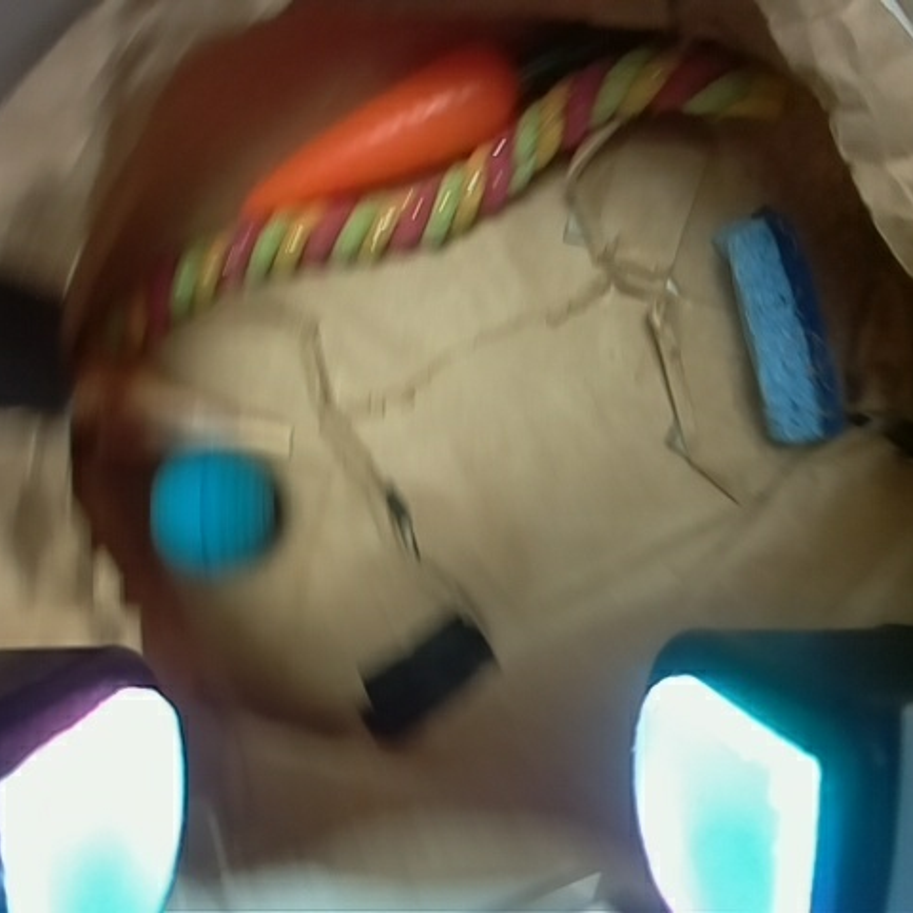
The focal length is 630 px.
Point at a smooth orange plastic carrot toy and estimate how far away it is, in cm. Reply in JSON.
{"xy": [387, 124], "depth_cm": 18.7}
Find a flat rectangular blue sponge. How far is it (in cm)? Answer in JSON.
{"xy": [777, 326], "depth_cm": 17.4}
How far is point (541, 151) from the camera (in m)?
0.185
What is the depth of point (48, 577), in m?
0.144
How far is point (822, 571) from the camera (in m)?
0.186
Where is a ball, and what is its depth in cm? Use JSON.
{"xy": [213, 510], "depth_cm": 19.0}
